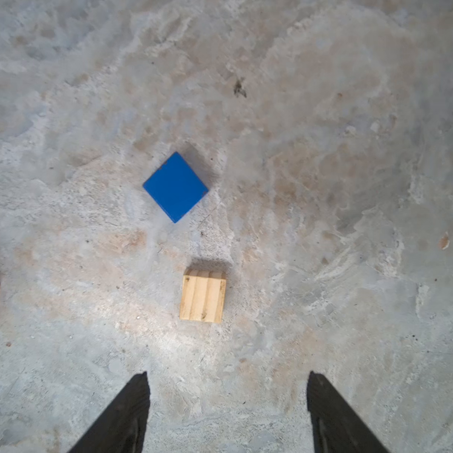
up-down alignment to the dark-blue cube at (176,187), tool frame (cm; positive means up): +4.6
fingertips to the small tan block at (203,298) (cm): 8.1
the dark-blue cube at (176,187) lateral offset from the jaws (cm; positive means right): -3.0
the dark-blue cube at (176,187) offset from the gripper tips along pointing direction (cm): 9.5
